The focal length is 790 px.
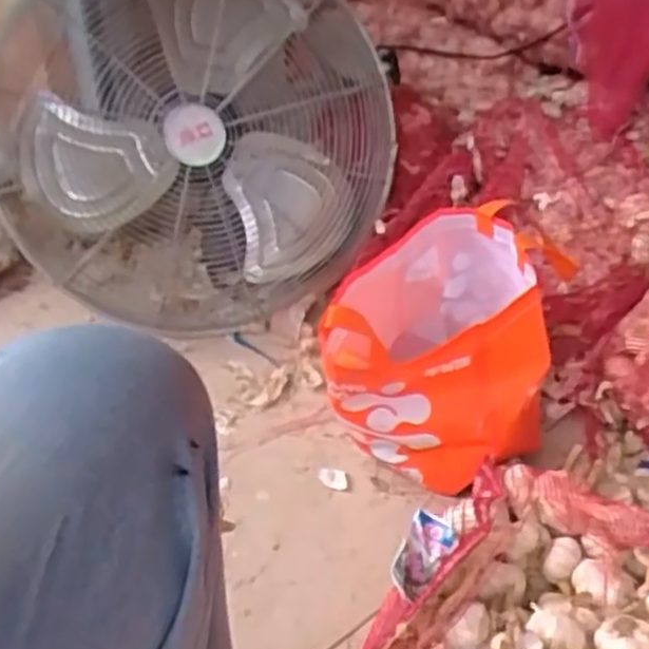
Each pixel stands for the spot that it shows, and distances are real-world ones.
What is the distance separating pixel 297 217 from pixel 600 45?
1.544 feet

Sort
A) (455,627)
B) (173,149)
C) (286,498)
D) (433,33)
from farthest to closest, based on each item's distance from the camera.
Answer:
(433,33)
(173,149)
(286,498)
(455,627)

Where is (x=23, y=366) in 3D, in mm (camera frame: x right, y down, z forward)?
(-135, 19, 359)

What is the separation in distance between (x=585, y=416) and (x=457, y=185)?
35.5 centimetres

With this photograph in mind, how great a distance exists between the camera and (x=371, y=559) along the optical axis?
822 mm

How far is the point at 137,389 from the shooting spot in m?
0.372

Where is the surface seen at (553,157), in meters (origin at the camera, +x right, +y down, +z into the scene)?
(0.315, -0.229, 1.065)

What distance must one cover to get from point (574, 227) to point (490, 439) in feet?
1.099

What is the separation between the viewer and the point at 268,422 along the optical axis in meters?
1.009

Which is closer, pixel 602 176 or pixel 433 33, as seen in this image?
pixel 602 176

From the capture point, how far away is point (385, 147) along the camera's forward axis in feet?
3.586

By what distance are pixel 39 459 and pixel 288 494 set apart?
0.585m

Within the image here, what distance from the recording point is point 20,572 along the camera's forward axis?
334 millimetres

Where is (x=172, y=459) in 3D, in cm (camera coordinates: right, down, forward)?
(-7.1, 6.3, 37.2)

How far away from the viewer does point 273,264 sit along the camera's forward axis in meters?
1.122

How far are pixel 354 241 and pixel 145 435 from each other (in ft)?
2.449

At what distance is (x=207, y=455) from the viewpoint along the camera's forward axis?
39.7 centimetres

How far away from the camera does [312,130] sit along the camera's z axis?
41.95 inches

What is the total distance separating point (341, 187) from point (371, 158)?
5.9 centimetres

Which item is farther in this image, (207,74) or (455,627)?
(207,74)

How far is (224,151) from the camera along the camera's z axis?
1.027 meters

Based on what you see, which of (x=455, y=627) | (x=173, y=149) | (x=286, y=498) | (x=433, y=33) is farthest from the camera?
(x=433, y=33)

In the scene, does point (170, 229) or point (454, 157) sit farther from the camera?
point (170, 229)
